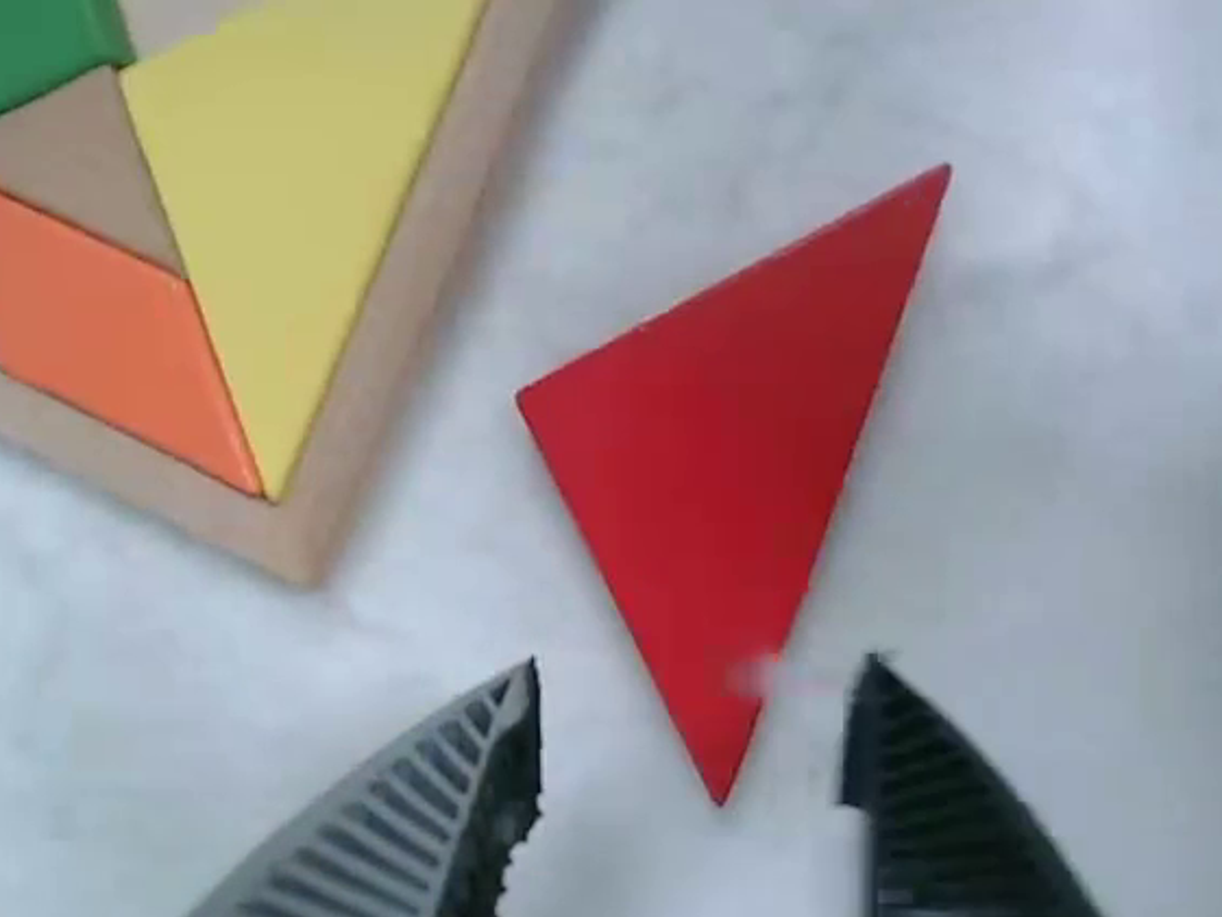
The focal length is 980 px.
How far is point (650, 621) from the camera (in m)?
0.150
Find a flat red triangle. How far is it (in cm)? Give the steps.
Location: (741, 436)
Edge pixels: (536, 381), (842, 488)
Size in pixels = sqrt((842 - 536)^2 + (488 - 381)^2) = 324 px
Actual size: about 4.9 cm
Depth = focal length * actual size / size in pixels = 980 * 4.9 / 324 = 14.8 cm
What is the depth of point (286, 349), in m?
0.155
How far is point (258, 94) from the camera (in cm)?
15.3
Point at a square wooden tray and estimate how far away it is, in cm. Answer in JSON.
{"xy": [386, 325], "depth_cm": 15.6}
